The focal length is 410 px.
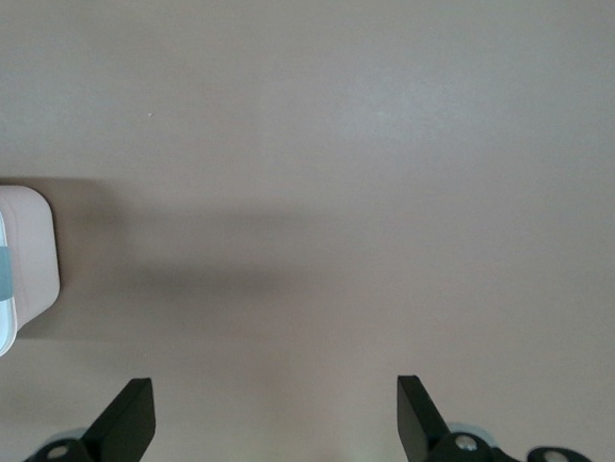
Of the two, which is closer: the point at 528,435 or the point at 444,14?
the point at 444,14

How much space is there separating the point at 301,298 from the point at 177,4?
44.4cm

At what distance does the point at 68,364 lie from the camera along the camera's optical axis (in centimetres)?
66.9

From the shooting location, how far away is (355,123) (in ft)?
1.863

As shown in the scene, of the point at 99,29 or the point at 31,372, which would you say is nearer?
the point at 99,29

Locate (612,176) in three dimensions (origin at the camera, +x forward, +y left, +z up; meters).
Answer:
(0.562, -0.415, 0.074)

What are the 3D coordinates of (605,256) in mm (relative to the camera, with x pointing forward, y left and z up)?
(584, -423, -36)

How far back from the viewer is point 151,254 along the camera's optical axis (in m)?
0.623

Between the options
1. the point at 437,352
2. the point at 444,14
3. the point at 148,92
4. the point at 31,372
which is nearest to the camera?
the point at 444,14

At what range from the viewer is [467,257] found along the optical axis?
0.596 metres

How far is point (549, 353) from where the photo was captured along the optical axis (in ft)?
2.027

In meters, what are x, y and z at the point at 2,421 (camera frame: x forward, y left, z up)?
(0.700, 0.528, -0.331)

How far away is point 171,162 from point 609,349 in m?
0.702

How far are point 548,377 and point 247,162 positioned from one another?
1.821ft

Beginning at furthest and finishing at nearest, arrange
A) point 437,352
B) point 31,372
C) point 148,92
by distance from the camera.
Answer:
point 31,372
point 437,352
point 148,92

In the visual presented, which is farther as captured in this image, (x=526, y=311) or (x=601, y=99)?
(x=526, y=311)

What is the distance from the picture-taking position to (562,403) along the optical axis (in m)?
0.633

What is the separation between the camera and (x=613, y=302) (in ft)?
1.956

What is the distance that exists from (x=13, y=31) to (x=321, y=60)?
432mm

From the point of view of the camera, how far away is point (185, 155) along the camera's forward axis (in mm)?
590

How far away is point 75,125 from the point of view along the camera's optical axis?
1.936 ft

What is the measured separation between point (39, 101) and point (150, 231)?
24.1 cm

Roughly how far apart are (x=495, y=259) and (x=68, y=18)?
687 mm
